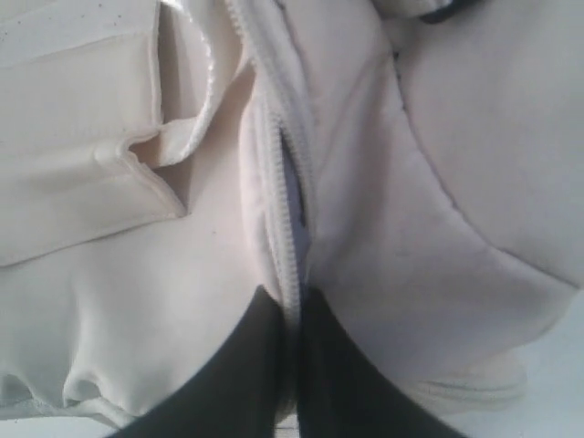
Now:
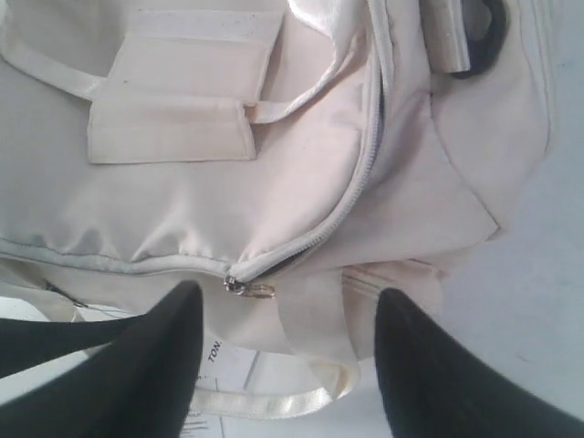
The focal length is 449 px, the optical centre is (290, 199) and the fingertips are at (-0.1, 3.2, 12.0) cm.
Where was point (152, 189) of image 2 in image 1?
[61, 293]
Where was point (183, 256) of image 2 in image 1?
[105, 404]
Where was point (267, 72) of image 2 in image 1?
[162, 72]
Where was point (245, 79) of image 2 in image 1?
[133, 94]
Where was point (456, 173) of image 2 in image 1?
[468, 227]
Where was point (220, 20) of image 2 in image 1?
[78, 10]
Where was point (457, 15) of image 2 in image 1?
out of view
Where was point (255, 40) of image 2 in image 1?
[129, 27]
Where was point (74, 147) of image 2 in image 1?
out of view
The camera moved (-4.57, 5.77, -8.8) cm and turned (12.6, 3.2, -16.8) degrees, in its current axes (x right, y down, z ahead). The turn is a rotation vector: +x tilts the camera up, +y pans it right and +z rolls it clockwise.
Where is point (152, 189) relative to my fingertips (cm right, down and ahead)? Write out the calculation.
Same point in image 1: (61, 293)
Lens distortion: small
With the camera's turn undone = (61, 293) rotated by (-12.6, -3.2, 16.8) degrees = (-20, 323)
Disparity in x = -20 - 152 = -172 px
Pixels from centre = -20 - 290 = -310 px
Depth = (focal length · move right - pixels from centre · move ahead) / disparity = (449 · (-4.57) - (-310) · (-8.8)) / (-172) = (-2051.93 - 2728) / (-172) = -4779.93 / (-172) = 27.8 cm
Right of the camera = (x - centre x) · depth / focal length = (152 - 290) · 27.8 / 449 = -8.5 cm
Down from the camera = (y - centre y) · depth / focal length = (189 - 199) · 27.8 / 449 = -0.6 cm
Offset = (right, down, depth) - fingertips = (-8.5, -0.6, 27.8) - (-0.1, 3.2, 12.0) = (-8.4, -3.8, 15.8) cm
Between the fingers? no
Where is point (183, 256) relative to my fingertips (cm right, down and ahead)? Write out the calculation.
Same point in image 1: (105, 404)
Lens distortion: small
With the camera's turn undone = (105, 404) rotated by (-12.6, -3.2, 16.8) degrees = (-26, 466)
Disparity in y = 466 - 256 = 210 px
Pixels from centre = 466 - 199 = 267 px
Depth = (focal length · move down - pixels from centre · move ahead) / disparity = (449 · 5.77 - 267 · (-8.8)) / 210 = (2590.73 - (-2349.6)) / 210 = 4940.33 / 210 = 23.5 cm
Right of the camera = (x - centre x) · depth / focal length = (183 - 290) · 23.5 / 449 = -5.6 cm
Down from the camera = (y - centre y) · depth / focal length = (256 - 199) · 23.5 / 449 = 3.0 cm
Offset = (right, down, depth) - fingertips = (-5.6, 3.0, 23.5) - (-0.1, 3.2, 12.0) = (-5.5, -0.2, 11.5) cm
Between the fingers? no
